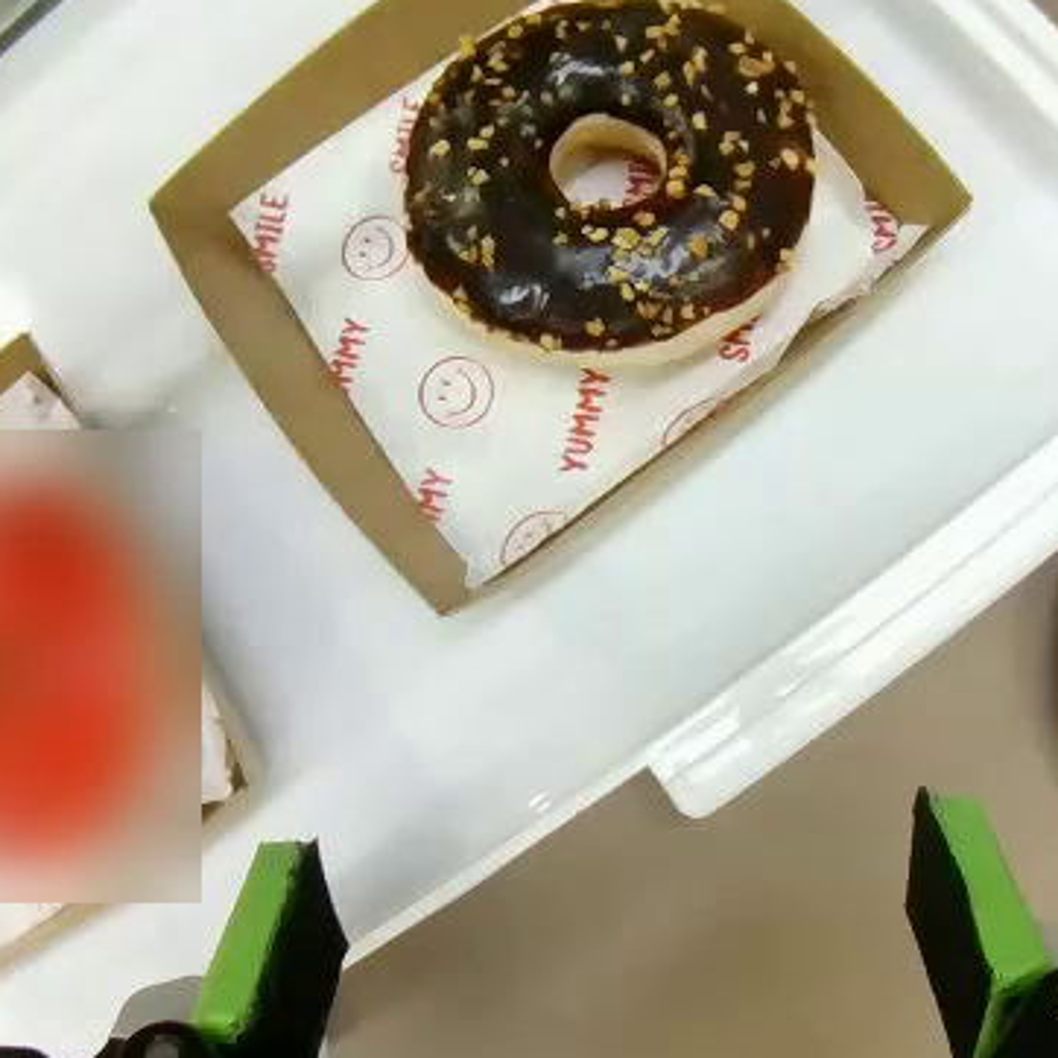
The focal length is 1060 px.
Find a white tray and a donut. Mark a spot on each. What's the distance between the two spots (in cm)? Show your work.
White tray: at (1018, 375), depth ~ 22.2 cm
Donut: at (650, 279), depth ~ 21.2 cm
Offset across the image ~ 8.8 cm
Depth offset = 22.2 - 21.2 = 1.0 cm
Straight-line distance = sqrt(offset across the image**2 + depth offset**2) = sqrt(8.8**2 + 1.0**2) = 8.9 cm
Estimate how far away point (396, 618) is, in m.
0.247
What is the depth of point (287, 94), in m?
0.245
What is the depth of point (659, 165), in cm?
23.1
